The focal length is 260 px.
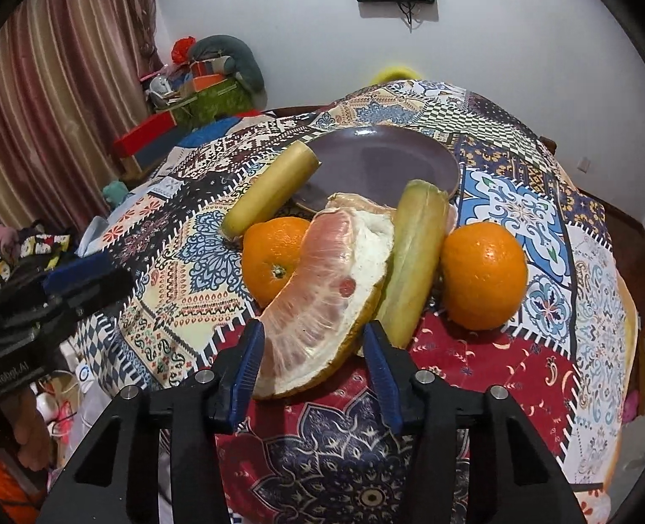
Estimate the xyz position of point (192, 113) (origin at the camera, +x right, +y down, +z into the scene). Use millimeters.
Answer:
(-772, -899, 1242)

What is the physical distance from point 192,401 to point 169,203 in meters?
0.366

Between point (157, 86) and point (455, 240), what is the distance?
201.2cm

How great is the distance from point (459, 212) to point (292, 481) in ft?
0.774

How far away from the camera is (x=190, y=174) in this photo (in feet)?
1.212

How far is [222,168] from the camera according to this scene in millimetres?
317

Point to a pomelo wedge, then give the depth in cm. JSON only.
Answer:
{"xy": [322, 305], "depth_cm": 11.8}

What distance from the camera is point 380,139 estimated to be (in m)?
0.308

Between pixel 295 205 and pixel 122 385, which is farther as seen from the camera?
pixel 295 205

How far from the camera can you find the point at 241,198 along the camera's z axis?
21.5 centimetres

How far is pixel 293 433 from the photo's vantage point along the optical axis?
0.365 ft

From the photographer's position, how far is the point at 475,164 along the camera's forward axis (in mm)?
257

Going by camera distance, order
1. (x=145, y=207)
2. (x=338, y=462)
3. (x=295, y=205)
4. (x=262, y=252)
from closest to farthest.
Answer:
(x=338, y=462) → (x=262, y=252) → (x=295, y=205) → (x=145, y=207)

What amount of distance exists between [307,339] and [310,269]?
1.37 inches

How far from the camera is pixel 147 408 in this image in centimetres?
5.8

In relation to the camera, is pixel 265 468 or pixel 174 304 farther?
pixel 174 304

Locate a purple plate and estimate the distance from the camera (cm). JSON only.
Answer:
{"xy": [385, 162], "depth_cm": 27.8}

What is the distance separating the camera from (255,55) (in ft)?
4.035

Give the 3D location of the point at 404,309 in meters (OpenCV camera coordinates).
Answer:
(0.042, 0.024, 0.126)
